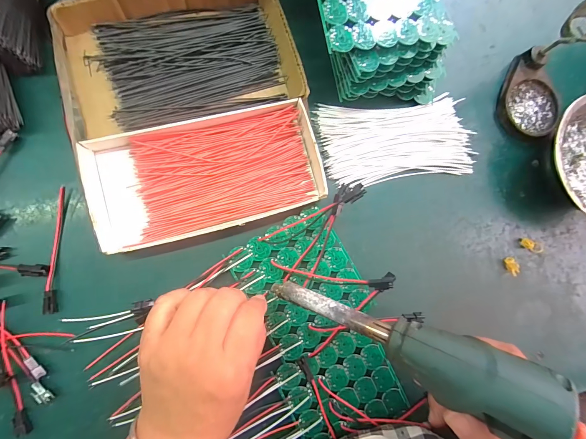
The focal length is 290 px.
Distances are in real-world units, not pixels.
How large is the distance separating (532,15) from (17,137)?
0.527 metres

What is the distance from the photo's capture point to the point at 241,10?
0.878ft

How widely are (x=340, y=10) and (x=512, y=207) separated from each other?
255mm

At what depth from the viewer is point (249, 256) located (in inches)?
9.93

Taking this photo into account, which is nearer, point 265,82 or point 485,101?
point 265,82

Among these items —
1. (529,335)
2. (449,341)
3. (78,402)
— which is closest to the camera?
(449,341)

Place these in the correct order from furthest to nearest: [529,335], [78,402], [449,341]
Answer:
[529,335] > [78,402] > [449,341]

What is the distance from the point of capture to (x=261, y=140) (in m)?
0.261

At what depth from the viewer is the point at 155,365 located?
18.3 cm

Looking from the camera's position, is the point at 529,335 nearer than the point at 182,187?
No

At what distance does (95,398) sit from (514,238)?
41.3 centimetres

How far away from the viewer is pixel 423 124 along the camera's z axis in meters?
0.289

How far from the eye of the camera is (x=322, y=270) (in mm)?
261

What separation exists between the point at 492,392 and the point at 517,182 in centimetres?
24.1

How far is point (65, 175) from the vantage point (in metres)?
0.247

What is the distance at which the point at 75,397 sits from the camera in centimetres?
23.1

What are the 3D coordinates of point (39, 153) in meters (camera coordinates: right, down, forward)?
(-0.215, -0.056, 0.244)

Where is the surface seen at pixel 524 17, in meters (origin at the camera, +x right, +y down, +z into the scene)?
(0.256, -0.224, 0.319)

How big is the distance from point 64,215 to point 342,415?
288mm

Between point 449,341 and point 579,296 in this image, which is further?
point 579,296

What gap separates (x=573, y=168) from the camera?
11.40 inches

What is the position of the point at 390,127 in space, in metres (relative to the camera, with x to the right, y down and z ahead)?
(0.094, -0.089, 0.280)

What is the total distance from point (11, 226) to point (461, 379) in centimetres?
34.2
